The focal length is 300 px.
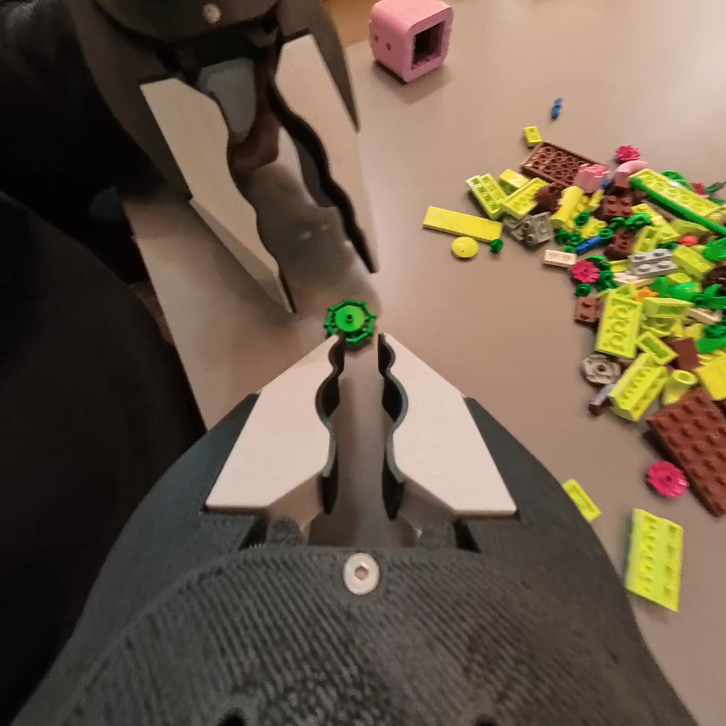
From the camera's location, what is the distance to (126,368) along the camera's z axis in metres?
0.17

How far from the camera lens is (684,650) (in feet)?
0.39

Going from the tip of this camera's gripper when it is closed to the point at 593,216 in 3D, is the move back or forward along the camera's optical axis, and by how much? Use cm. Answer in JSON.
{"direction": "forward", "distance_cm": 4.3}

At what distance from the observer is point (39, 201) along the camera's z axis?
0.23 m

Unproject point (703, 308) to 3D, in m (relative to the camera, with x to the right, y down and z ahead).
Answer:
(0.176, -0.028, 0.157)

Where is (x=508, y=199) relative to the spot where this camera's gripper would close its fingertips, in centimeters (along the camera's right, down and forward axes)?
(9.1, -8.8, 3.8)

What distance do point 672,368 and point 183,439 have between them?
10.05 inches

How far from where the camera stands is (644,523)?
131mm

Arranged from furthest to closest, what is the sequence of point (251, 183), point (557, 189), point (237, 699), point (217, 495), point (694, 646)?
point (251, 183)
point (557, 189)
point (694, 646)
point (217, 495)
point (237, 699)

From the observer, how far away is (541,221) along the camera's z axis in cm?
18.5

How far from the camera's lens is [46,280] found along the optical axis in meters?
0.17

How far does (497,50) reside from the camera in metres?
0.27

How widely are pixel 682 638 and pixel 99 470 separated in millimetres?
256

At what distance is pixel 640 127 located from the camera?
8.81 inches

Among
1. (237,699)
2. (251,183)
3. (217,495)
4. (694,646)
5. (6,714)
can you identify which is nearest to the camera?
(237,699)

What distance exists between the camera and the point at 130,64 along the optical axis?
0.375 ft

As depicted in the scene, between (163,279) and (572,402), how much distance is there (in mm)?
251

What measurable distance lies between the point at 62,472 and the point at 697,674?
0.880 ft

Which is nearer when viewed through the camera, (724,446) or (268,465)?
(268,465)

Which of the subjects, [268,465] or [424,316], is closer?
[268,465]

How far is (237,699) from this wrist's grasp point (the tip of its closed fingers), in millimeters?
129

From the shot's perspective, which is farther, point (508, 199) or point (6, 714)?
point (508, 199)

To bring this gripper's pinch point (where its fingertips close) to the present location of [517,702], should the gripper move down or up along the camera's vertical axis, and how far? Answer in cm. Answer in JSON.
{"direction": "down", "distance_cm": 5.7}

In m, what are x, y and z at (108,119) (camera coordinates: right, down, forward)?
(-0.168, -0.161, 0.201)

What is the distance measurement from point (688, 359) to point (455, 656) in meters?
0.19

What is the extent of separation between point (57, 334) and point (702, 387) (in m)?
0.33

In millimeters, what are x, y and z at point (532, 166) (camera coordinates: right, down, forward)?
(117, -136, 211)
